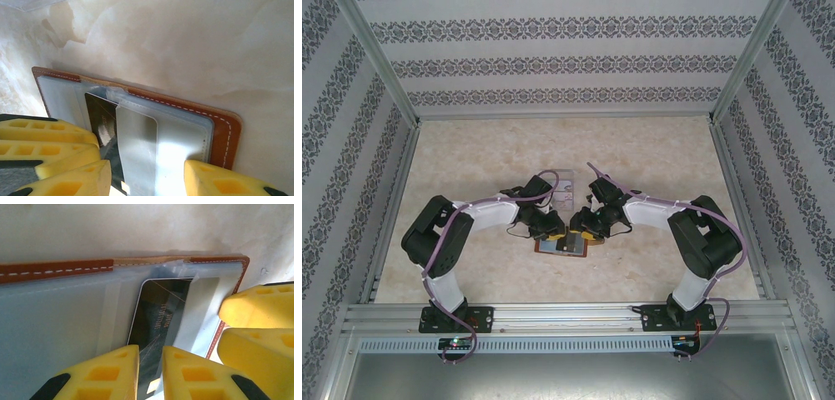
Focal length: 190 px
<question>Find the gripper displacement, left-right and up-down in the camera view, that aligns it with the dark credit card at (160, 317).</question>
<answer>5 millimeters right / 15 millimeters up.</answer>
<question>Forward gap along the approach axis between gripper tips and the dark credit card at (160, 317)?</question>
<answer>10 millimeters.</answer>
